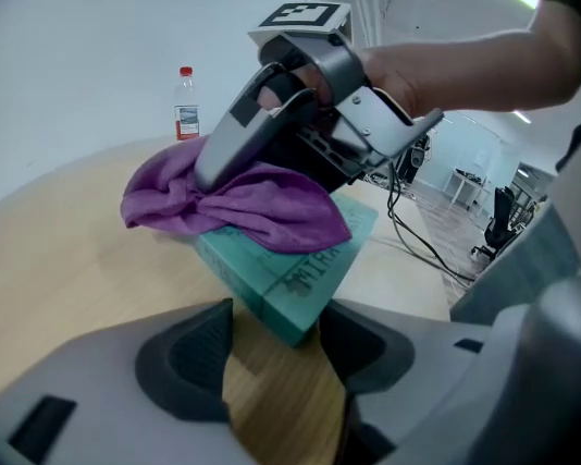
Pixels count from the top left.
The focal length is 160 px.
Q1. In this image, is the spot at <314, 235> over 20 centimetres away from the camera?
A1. No

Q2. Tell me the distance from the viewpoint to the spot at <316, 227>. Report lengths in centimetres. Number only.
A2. 12.8

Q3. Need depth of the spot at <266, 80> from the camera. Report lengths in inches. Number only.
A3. 3.9

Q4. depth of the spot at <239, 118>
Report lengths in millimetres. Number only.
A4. 102

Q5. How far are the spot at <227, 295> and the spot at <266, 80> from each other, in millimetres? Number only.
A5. 172

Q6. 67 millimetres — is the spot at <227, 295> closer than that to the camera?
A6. No

